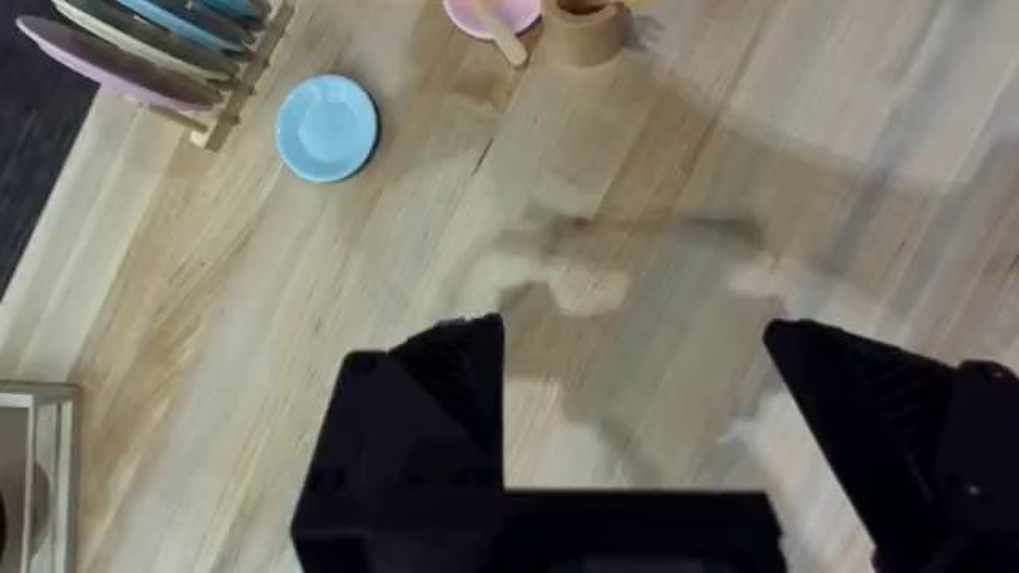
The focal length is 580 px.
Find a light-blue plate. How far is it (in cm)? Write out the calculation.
Location: (327, 120)
Endpoints: (327, 75), (327, 182)
Apparent size = 182 - 75 = 107 px
Actual size: about 7.9 cm
Distance from the camera = focal length * actual size / apparent size = 580 * 7.9 / 107 = 42.8 cm
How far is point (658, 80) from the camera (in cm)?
39.7
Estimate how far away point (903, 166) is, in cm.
37.1
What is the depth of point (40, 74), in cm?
146.5
